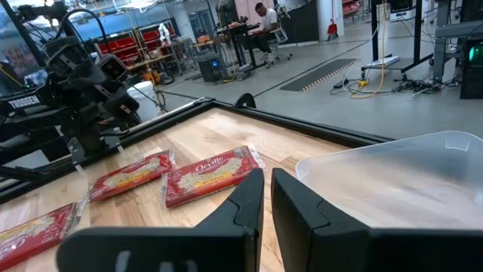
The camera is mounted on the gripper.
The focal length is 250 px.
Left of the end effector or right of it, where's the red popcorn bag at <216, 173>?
left
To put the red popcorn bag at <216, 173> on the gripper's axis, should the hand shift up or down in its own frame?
down
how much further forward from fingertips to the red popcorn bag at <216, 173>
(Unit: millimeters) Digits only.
227
